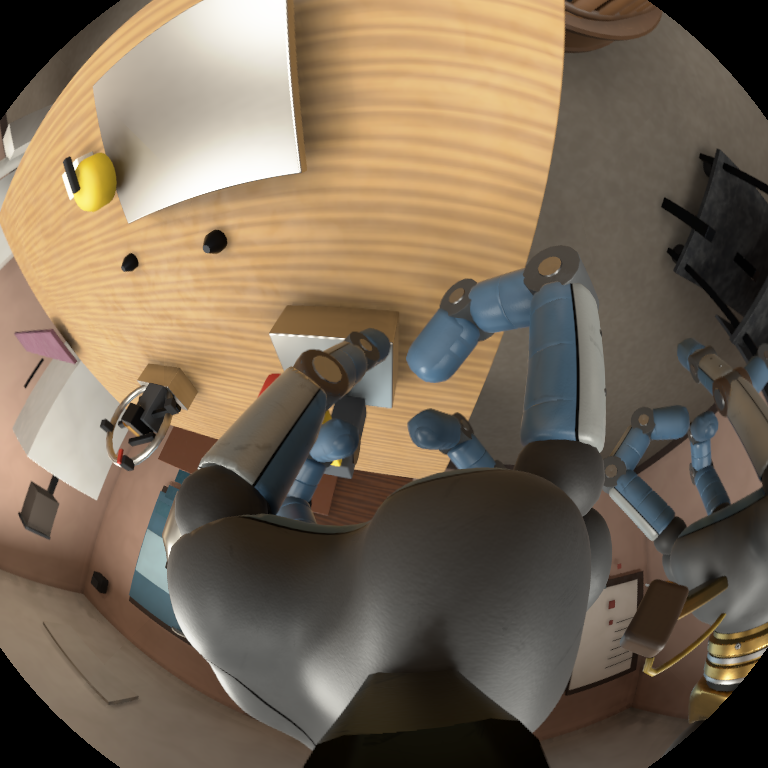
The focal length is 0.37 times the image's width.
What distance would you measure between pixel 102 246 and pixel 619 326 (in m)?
1.786

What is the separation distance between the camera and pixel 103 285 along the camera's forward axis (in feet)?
0.968

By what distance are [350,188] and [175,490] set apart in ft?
9.954

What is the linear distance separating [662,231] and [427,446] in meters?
1.372

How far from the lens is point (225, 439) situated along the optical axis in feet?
0.200

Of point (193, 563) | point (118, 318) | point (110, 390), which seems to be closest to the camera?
point (193, 563)

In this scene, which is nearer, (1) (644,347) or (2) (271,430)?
(2) (271,430)

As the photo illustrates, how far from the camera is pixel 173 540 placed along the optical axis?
3.744 feet

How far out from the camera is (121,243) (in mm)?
233

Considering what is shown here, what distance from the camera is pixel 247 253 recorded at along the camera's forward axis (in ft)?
0.818

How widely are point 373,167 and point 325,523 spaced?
43.83 inches

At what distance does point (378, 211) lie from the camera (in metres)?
0.204

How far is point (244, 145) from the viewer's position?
13.0 centimetres

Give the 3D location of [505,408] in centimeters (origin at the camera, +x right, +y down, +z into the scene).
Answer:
(78.6, 15.9, 169.7)

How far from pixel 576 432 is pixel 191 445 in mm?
1557

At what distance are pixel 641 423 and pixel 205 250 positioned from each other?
1.307 feet

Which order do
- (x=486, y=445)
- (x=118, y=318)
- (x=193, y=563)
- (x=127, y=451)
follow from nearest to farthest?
(x=193, y=563)
(x=118, y=318)
(x=486, y=445)
(x=127, y=451)

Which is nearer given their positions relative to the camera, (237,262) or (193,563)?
(193,563)

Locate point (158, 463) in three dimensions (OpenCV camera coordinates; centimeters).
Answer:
(-254.4, 89.7, 236.1)

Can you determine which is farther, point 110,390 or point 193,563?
point 110,390

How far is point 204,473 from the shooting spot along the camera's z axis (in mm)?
51

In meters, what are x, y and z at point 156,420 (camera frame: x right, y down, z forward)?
(-0.428, 0.069, 0.404)

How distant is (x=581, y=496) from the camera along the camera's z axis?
44mm
